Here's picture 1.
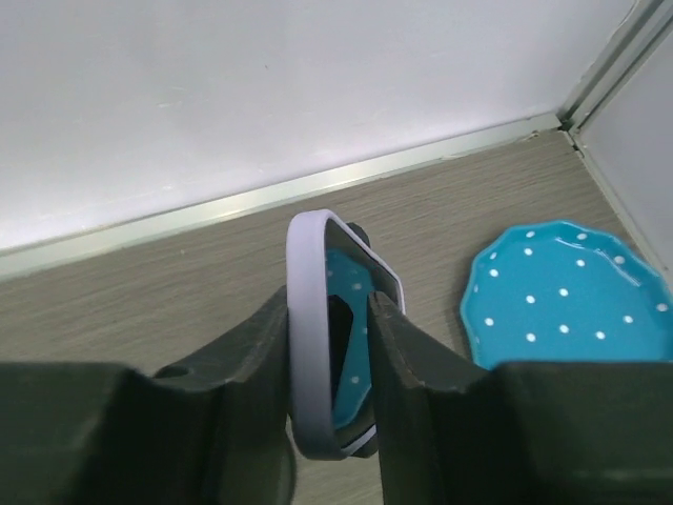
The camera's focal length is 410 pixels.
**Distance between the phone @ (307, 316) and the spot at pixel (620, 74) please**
474 mm

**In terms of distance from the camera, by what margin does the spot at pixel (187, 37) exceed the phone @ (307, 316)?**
151 mm

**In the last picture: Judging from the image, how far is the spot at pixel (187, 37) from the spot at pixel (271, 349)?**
254 mm

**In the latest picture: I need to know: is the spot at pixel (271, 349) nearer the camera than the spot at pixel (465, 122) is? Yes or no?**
yes

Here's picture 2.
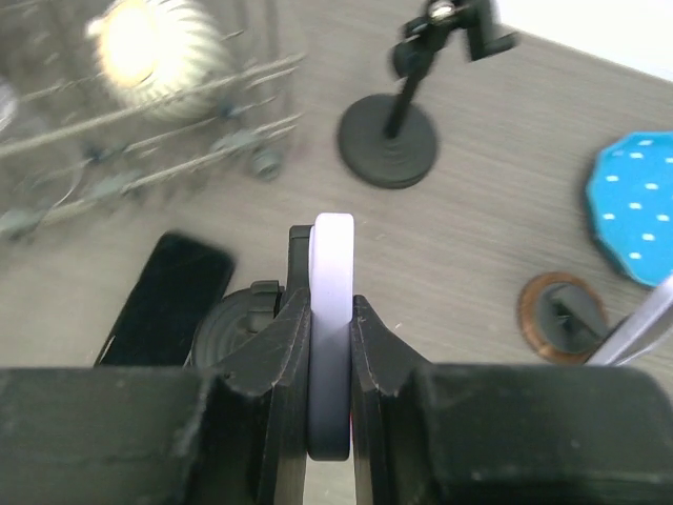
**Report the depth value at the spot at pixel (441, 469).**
29 mm

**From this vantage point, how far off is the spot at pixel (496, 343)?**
398 mm

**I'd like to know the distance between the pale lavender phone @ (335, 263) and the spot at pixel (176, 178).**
343 mm

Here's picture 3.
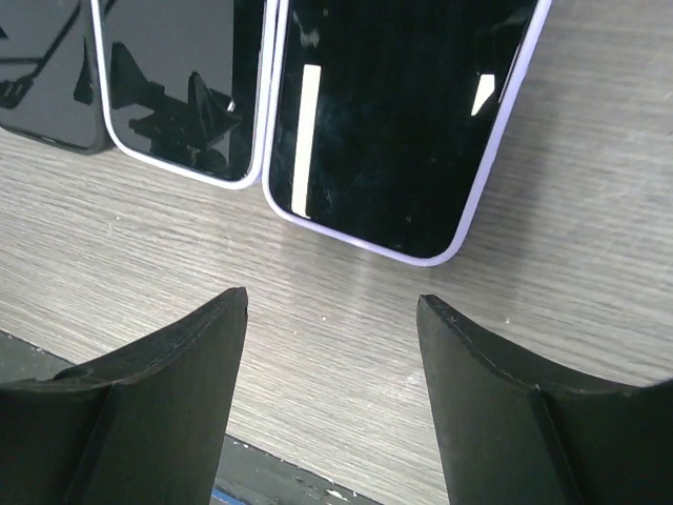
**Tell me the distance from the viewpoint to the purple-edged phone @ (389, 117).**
125 mm

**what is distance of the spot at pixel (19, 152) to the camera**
210 mm

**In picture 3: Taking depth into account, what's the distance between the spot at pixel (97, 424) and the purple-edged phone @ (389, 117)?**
106 mm

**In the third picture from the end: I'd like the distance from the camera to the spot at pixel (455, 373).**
75 mm

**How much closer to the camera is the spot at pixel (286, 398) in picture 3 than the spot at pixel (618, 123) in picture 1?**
237 mm

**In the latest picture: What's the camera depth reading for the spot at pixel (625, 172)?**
119 mm

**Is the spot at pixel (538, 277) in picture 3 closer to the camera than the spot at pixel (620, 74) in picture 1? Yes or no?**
yes

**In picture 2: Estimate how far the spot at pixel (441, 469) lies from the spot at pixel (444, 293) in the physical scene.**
390 mm

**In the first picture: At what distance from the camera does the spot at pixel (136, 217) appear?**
419 mm

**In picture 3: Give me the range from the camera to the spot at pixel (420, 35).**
113 mm

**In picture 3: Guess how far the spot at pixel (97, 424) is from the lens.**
59 mm

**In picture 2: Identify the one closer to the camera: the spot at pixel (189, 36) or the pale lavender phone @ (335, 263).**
the pale lavender phone @ (335, 263)

